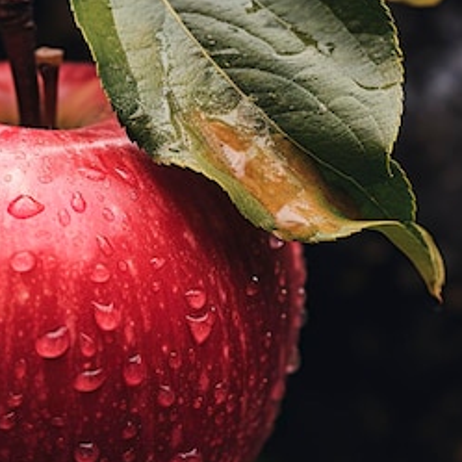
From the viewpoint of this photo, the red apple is 286 millimetres away.
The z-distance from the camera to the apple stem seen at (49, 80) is 318 millimetres.
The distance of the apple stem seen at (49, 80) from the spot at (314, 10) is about 47 millimetres.
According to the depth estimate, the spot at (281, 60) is 285 millimetres from the camera.
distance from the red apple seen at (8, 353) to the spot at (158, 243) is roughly 25 millimetres
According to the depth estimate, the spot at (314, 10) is 288 millimetres from the camera.
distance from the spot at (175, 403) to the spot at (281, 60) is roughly 48 millimetres
